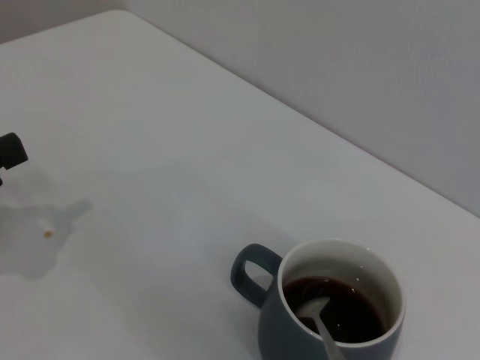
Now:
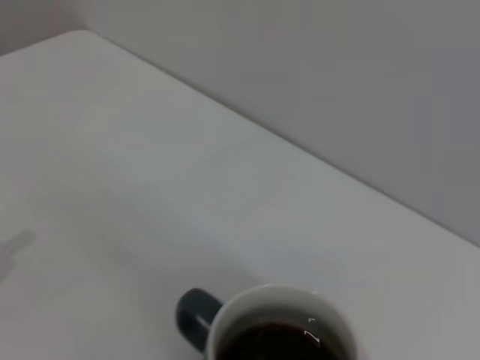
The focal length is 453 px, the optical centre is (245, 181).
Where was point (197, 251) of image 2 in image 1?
[241, 217]
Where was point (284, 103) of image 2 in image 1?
[319, 90]
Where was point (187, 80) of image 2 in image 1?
[224, 64]
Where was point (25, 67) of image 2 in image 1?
[69, 41]
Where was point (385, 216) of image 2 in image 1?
[408, 197]
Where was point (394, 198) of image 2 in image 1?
[415, 181]
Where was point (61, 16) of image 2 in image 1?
out of view
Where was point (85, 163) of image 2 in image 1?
[135, 134]
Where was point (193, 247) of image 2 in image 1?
[237, 214]
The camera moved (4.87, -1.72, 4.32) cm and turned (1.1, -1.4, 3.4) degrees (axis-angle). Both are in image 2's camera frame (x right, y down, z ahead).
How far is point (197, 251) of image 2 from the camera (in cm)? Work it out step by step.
Match in image 1: (241, 217)
Lens distortion: small
With the camera's turn undone = (241, 217) rotated by (-1.1, 1.4, -3.4) degrees = (254, 226)
Disparity in x = 254 − 197 = 57 px
Pixels from centre = 254 − 245 = 9 px
Depth = (focal length × move right − pixels from centre × move ahead) / disparity = (453 × 4.87 − 9 × 4.32) / 57 = (2206.11 − 38.88) / 57 = 2167.23 / 57 = 38.0 cm
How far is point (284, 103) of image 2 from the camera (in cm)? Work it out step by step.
Match in image 1: (319, 90)
Lens distortion: small
With the camera's turn undone = (319, 90) rotated by (-1.1, 1.4, -3.4) degrees = (325, 94)
Disparity in x = 325 − 284 = 41 px
Pixels from centre = 325 − 245 = 80 px
Depth = (focal length × move right − pixels from centre × move ahead) / disparity = (453 × 4.87 − 80 × 4.32) / 41 = (2206.11 − 345.6) / 41 = 1860.51 / 41 = 45.4 cm
